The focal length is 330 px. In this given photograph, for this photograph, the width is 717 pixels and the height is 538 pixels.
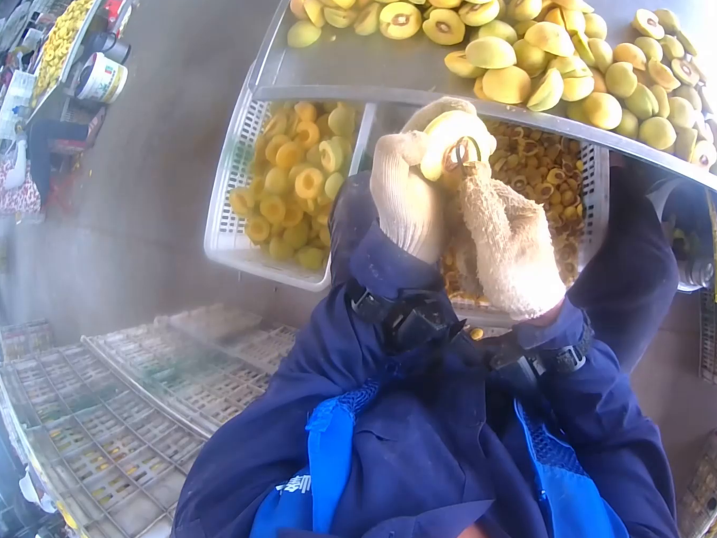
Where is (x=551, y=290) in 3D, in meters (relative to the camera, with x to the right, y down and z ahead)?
(0.161, 0.019, 0.241)

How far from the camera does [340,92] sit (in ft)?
1.462

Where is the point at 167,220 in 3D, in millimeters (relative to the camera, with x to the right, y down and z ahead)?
(-833, -199, 1230)

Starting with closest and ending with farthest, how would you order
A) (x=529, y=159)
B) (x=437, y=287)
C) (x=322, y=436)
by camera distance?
(x=322, y=436), (x=437, y=287), (x=529, y=159)

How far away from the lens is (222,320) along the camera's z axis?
930 mm

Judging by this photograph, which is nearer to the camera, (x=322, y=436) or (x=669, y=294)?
(x=322, y=436)

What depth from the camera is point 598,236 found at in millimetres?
488

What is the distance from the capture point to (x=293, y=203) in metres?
0.763

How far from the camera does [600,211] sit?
0.483 m

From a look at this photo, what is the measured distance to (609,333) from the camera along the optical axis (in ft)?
1.194

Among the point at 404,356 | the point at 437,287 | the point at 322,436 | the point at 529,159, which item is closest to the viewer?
the point at 322,436

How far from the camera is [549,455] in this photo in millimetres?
220

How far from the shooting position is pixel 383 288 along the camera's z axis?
297mm

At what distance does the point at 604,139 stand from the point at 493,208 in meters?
0.281

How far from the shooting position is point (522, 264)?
229mm

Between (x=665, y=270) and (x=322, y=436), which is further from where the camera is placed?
(x=665, y=270)

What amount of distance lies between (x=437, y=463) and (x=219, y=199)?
2.394 feet

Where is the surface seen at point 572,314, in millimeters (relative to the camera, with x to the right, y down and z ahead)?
(184, 42, 239)

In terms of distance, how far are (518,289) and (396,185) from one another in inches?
4.99

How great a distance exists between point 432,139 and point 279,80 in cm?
42.5

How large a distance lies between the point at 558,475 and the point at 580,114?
46.0cm

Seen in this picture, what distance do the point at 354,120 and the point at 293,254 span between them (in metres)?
0.354

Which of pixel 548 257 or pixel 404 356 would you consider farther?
pixel 404 356
